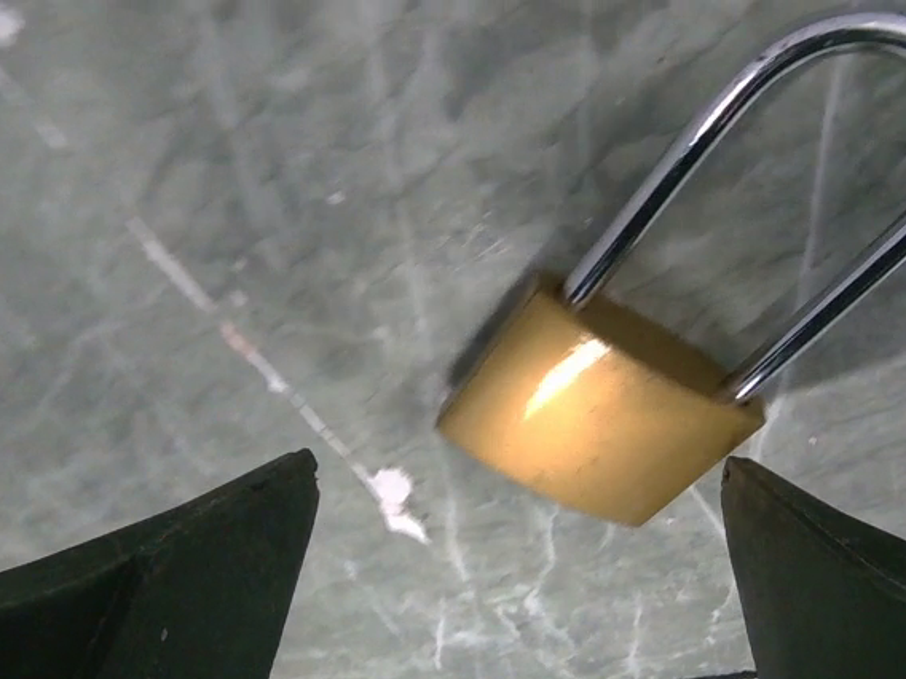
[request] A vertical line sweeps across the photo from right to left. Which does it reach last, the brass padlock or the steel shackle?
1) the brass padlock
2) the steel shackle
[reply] 1
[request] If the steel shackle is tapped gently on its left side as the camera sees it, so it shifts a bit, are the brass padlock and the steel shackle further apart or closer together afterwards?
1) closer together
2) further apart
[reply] 2
